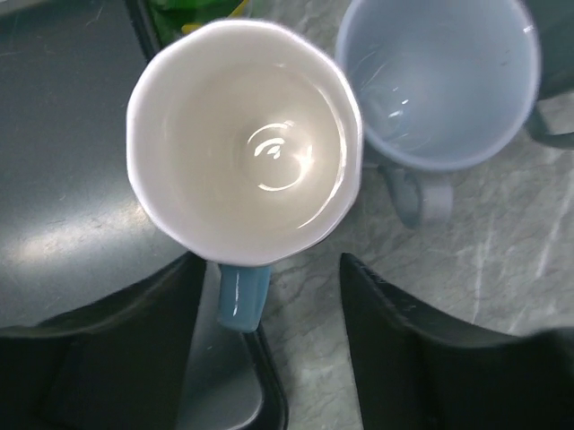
Give me the width of the mug at <249, 202>, please. Use inches. Digits only. 3.2
